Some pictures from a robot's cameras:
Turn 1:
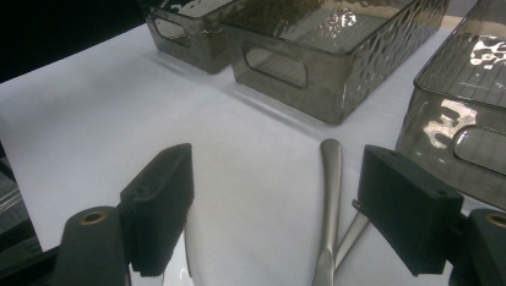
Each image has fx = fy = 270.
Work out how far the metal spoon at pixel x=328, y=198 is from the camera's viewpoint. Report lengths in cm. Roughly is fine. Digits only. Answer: 20
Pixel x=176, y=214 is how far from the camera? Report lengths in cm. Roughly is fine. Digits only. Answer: 8
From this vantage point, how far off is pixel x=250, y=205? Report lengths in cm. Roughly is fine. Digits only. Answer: 21
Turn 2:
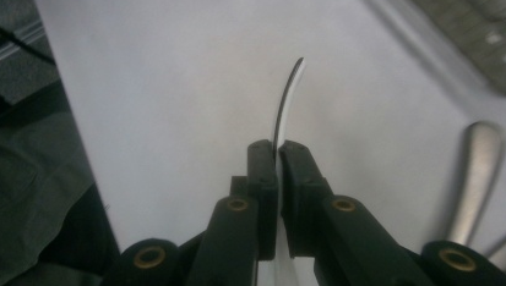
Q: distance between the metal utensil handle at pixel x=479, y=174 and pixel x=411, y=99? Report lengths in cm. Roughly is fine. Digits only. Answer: 6
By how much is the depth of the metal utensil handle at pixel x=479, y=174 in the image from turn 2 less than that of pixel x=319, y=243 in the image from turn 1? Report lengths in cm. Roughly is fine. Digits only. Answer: 3
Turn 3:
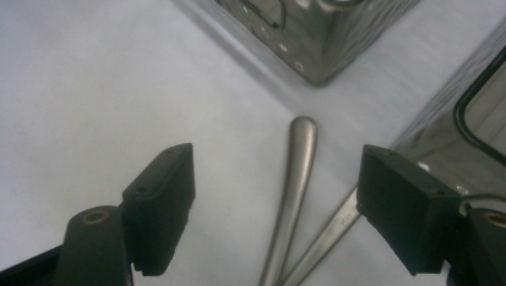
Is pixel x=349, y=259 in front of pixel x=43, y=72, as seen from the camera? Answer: yes
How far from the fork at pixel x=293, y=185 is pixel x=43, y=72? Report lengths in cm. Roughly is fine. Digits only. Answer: 21
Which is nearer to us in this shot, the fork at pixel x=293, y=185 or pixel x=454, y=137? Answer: pixel x=454, y=137
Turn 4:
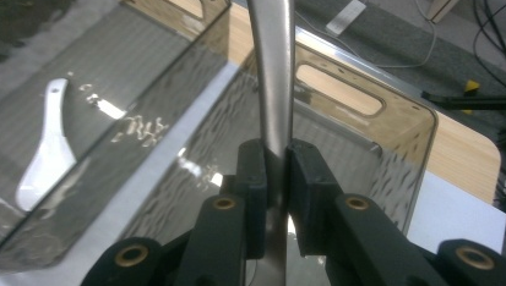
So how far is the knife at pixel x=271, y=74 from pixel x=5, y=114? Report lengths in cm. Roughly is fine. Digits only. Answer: 29
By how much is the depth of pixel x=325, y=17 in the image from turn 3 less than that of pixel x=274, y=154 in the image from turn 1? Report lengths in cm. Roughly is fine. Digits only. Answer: 13
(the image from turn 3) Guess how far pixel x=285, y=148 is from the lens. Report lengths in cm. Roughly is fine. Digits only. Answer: 17
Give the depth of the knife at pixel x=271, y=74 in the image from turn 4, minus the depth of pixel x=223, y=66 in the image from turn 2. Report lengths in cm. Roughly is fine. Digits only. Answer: -11
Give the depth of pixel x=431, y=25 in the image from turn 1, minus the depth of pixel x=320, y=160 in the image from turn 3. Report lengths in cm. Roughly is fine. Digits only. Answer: 16
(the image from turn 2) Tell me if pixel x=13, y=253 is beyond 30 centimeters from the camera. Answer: no
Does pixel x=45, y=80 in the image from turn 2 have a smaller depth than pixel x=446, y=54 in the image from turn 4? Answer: yes
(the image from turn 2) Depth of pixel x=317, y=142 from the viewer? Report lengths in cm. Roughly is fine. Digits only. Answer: 17
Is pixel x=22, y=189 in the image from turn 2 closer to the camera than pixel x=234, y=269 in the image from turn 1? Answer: no
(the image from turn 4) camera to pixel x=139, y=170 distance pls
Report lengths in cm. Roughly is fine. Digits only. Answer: 24
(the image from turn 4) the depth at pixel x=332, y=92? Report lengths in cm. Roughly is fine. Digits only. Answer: 25
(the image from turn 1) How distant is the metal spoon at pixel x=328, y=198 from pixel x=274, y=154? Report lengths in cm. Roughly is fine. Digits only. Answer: 6
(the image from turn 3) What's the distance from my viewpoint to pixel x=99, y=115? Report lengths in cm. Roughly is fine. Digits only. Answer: 19
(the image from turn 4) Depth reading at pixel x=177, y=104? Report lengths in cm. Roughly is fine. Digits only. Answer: 24
